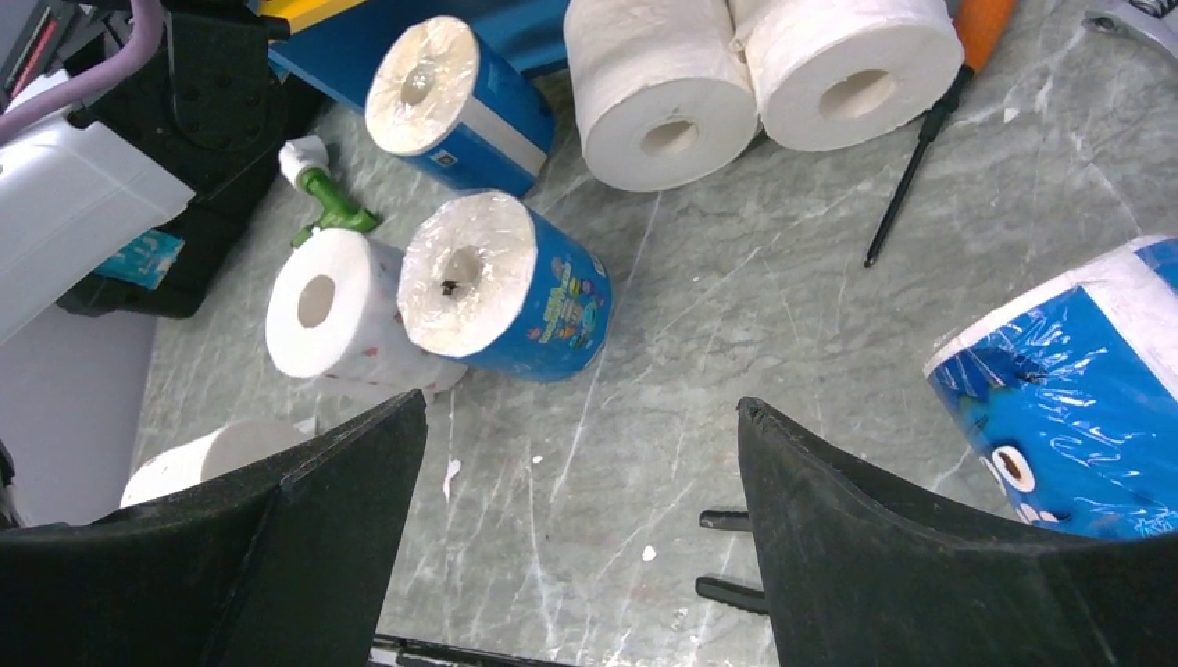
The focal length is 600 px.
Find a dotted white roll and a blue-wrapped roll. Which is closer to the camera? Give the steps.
Dotted white roll: at (341, 313), depth ≈ 40.6 cm
Blue-wrapped roll: at (509, 285), depth ≈ 35.4 cm
Depths: 35.4 < 40.6
Answer: blue-wrapped roll
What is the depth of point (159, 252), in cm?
62.5
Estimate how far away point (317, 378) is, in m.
0.406
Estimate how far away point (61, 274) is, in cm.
26.2
